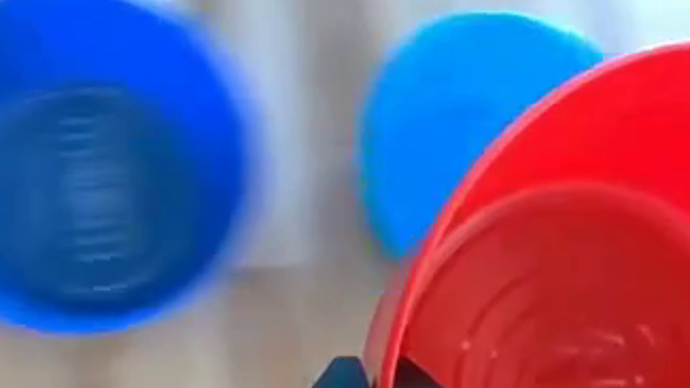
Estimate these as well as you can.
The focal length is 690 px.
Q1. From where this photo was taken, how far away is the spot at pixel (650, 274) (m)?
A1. Looks like 0.145 m.

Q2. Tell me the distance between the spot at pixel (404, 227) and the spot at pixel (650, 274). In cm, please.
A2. It's about 15.2 cm.

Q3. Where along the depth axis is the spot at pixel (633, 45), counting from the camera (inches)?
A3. Its depth is about 14.2 in.

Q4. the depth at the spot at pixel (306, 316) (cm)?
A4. The spot at pixel (306, 316) sits about 27.7 cm away.

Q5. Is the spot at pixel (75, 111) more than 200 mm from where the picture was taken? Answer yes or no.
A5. yes

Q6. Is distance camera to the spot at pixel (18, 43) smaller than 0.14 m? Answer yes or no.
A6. no

